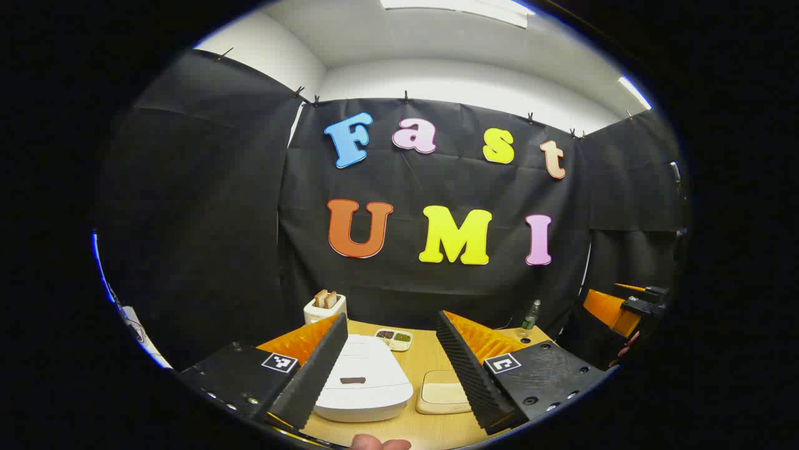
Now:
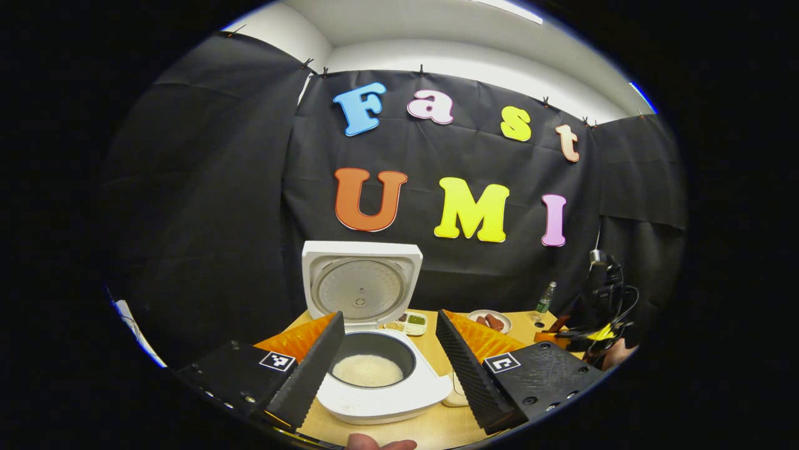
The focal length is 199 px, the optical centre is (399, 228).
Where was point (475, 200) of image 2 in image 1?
[458, 226]
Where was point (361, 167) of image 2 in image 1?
[351, 199]
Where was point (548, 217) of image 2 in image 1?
[532, 237]
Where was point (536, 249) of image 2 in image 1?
[521, 269]
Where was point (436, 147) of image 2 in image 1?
[419, 176]
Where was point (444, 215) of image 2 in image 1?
[428, 242]
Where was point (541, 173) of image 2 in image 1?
[525, 194]
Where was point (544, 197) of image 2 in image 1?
[528, 218]
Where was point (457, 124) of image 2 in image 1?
[440, 151]
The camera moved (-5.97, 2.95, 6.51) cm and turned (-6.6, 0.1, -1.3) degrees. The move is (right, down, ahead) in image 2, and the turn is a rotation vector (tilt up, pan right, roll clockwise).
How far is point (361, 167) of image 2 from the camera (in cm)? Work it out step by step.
Same point in image 1: (351, 199)
Lens distortion: too large to triangulate
Depth by eye ~ 79.6 cm
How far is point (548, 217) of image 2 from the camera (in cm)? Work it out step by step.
Same point in image 1: (532, 237)
Lens distortion: too large to triangulate
Depth by eye ~ 77.2 cm
